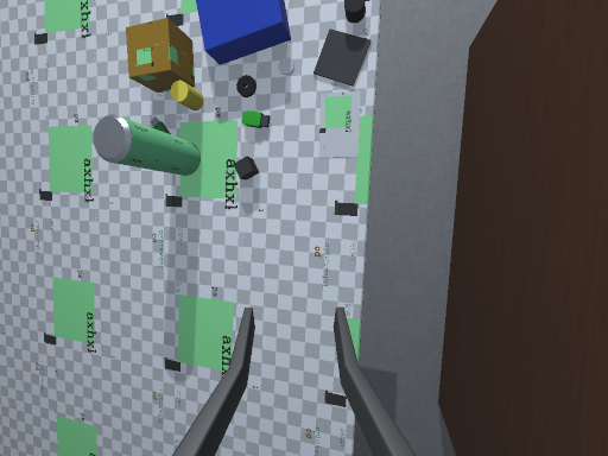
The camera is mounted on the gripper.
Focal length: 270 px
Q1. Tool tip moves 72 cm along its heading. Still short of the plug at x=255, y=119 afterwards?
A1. No.

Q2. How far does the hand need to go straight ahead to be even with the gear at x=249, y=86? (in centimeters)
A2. 35.4

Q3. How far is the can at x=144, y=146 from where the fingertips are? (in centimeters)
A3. 29.3

